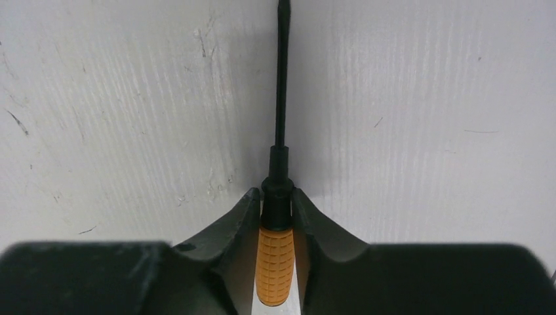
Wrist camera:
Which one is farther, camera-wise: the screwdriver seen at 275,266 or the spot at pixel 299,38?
screwdriver seen at 275,266
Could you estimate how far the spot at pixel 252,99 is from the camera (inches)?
5.1
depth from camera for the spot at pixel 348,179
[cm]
14.7
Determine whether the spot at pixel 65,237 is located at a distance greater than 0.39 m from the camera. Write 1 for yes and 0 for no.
0
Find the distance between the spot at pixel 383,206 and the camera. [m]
0.154
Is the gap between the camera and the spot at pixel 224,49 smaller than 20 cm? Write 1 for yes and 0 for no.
1
